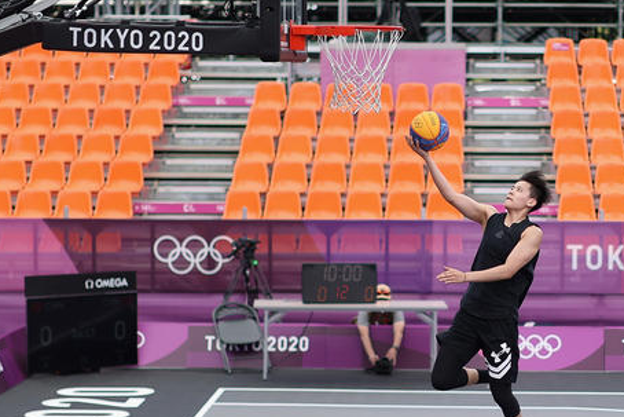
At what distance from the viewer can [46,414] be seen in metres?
14.2

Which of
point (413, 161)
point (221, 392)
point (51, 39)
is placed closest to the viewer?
point (51, 39)

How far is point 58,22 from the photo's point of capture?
981cm

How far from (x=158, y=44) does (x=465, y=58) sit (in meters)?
13.3

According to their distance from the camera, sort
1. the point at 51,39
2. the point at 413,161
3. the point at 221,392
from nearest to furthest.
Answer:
the point at 51,39, the point at 221,392, the point at 413,161

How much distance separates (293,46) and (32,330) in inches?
246

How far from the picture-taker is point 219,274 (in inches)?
694

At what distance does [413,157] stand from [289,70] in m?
3.98

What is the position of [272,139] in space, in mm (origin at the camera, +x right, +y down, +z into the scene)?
(-581, -1019, 21104)

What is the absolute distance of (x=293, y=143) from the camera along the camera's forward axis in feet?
68.3

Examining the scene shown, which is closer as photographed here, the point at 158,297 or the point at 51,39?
the point at 51,39

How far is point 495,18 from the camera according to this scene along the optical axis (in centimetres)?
2580

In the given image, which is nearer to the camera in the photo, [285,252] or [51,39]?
[51,39]

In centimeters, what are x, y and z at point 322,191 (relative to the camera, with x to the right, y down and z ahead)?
(14, -23, 1951)

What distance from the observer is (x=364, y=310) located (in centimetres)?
1636

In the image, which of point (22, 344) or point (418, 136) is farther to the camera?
point (22, 344)

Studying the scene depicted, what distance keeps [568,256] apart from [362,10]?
9.75 metres

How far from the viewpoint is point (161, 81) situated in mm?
22953

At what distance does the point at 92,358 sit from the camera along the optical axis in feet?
54.7

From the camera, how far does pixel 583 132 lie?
21.3m

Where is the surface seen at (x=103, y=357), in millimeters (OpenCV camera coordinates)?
(-2460, 1754, 16790)

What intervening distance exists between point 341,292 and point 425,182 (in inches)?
161

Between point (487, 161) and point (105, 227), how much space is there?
6637mm
